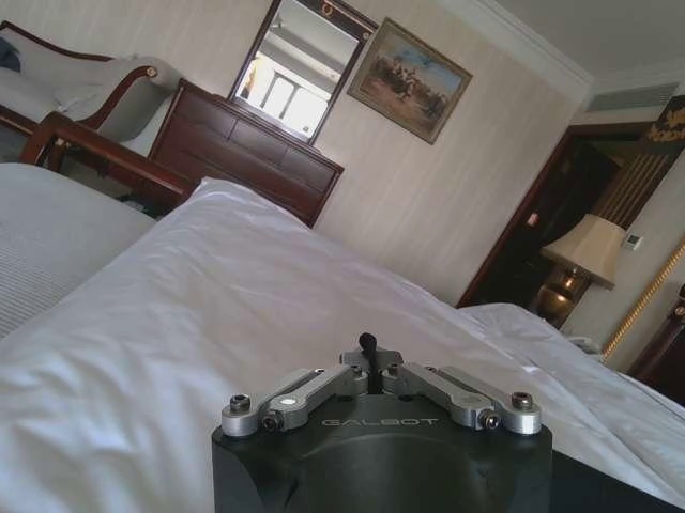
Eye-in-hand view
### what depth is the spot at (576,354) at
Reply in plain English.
The spot at (576,354) sits about 1.28 m away.

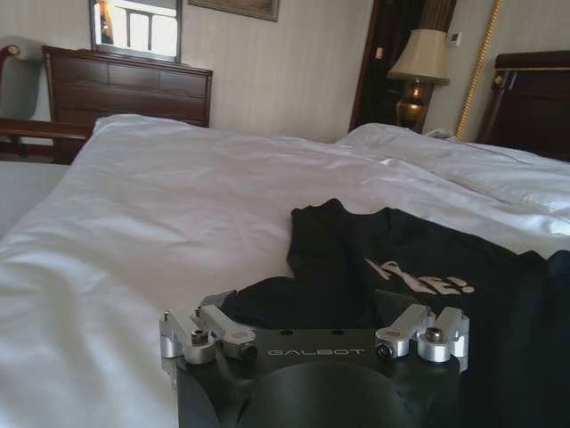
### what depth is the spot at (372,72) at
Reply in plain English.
The spot at (372,72) sits about 3.58 m away.

